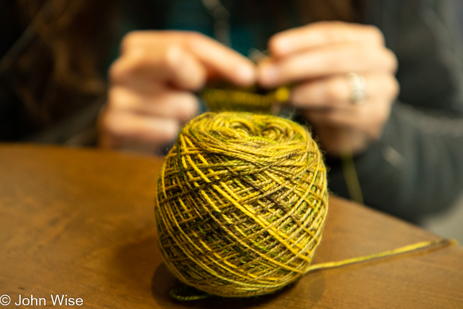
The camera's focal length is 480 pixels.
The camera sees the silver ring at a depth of 37.3 centimeters.
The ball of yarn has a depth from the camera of 21.8 centimeters.
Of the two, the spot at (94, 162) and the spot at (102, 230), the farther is the spot at (94, 162).
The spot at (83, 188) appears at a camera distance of 32.1 centimeters.
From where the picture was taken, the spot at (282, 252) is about 22.4 centimeters away.
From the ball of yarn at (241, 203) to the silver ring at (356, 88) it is 19.5 centimeters.
